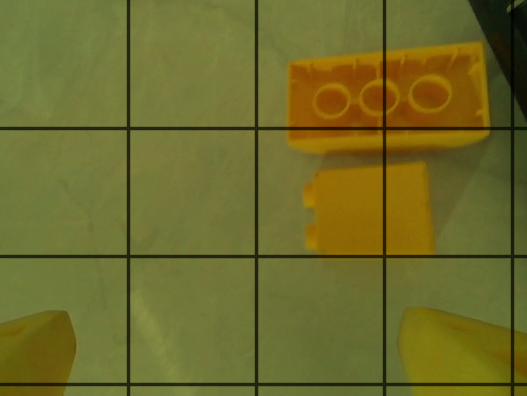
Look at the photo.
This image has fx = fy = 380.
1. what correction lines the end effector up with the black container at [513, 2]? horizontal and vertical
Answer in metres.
right by 0.084, up by 0.072
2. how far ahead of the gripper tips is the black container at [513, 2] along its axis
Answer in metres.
0.058
